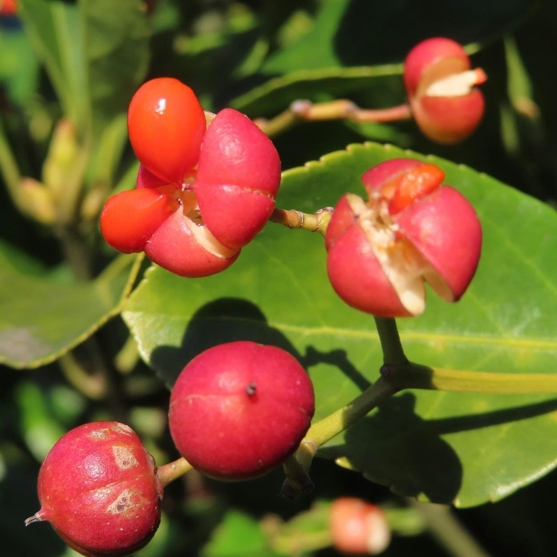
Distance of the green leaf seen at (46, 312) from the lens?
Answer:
Around 0.103 meters.
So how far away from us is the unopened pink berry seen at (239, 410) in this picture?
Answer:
Around 0.067 meters.
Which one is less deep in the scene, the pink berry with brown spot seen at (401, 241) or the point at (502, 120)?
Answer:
The pink berry with brown spot seen at (401, 241).
